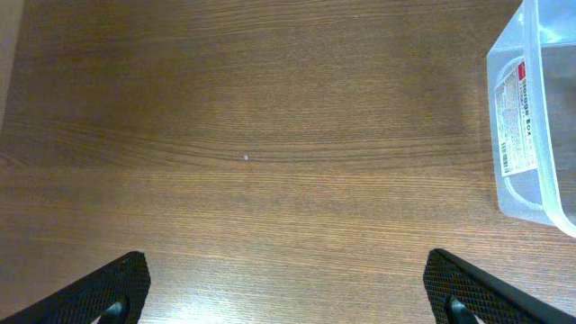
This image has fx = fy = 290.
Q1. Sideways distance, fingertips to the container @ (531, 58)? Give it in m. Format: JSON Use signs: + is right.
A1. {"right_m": 0.163}

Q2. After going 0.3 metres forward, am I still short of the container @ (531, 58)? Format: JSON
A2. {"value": false}

